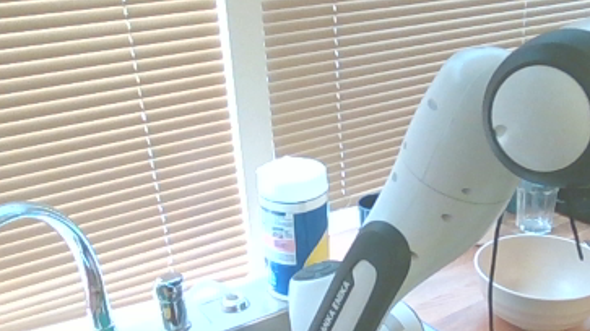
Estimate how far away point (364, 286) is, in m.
0.596
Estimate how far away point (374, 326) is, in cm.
60.5
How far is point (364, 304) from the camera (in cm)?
60.0
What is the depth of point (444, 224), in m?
0.569
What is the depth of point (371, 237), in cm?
58.5
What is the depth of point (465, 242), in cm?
59.1
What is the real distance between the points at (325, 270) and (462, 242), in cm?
22.4
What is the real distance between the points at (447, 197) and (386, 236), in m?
0.064
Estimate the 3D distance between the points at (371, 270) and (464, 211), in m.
0.099
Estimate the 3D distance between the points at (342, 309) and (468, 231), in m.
0.141
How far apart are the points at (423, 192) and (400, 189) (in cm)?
2.5
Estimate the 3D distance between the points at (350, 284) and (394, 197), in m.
0.092
